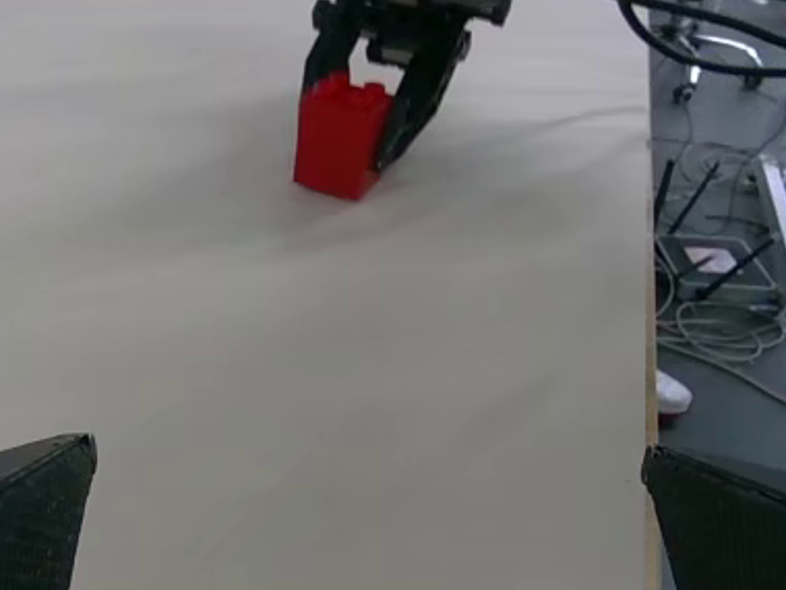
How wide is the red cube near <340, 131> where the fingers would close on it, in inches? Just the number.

1.3

